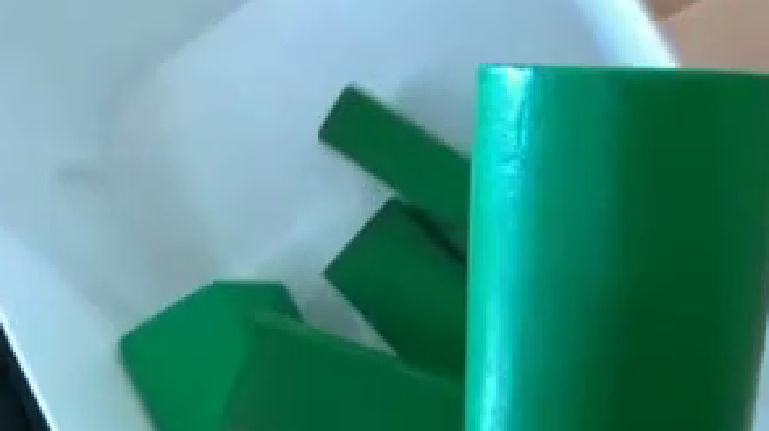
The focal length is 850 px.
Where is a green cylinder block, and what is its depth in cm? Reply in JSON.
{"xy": [625, 156], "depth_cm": 7.1}
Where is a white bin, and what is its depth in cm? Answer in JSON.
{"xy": [82, 85], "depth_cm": 20.7}
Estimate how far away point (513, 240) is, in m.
0.08
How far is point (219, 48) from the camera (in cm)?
21.6
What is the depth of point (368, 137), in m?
0.19
